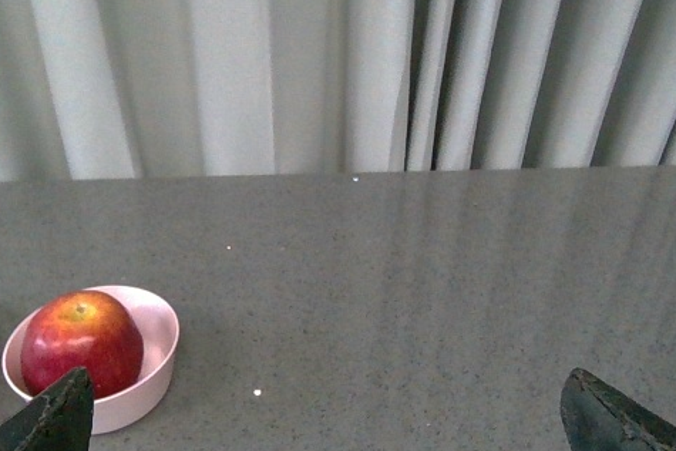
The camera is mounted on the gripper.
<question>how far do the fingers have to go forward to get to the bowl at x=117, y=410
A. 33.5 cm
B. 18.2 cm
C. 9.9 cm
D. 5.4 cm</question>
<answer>B. 18.2 cm</answer>
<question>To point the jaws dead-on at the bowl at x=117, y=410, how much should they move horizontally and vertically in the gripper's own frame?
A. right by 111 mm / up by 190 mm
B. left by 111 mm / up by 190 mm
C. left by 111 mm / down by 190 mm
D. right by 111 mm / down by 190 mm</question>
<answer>C. left by 111 mm / down by 190 mm</answer>
